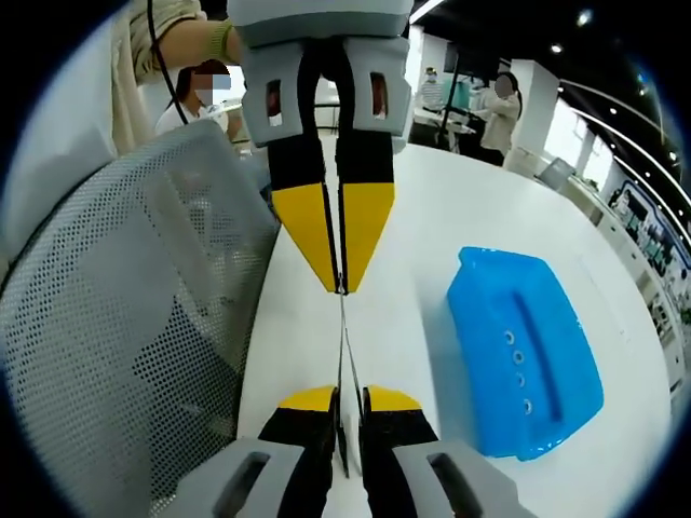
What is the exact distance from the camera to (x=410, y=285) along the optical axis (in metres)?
0.211

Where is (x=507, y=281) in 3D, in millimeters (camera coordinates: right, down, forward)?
(165, 6, 194)

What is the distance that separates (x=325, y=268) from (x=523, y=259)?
202 millimetres

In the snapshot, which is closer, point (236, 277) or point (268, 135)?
point (268, 135)

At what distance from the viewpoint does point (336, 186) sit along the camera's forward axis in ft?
1.110

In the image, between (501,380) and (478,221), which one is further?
(478,221)

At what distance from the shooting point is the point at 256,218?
8.93 inches

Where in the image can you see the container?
[539, 399]

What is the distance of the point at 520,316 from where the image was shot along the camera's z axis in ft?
0.616

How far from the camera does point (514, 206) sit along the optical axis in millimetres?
390

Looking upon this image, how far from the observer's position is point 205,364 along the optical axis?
141 millimetres

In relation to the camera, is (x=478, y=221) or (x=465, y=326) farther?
(x=478, y=221)

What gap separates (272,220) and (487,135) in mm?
2273

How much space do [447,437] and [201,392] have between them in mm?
180

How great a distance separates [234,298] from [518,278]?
0.281 m

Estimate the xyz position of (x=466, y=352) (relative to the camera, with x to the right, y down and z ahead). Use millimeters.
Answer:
(94, 61, 157)

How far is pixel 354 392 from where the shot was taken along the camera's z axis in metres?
0.141

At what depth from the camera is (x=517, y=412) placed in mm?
82
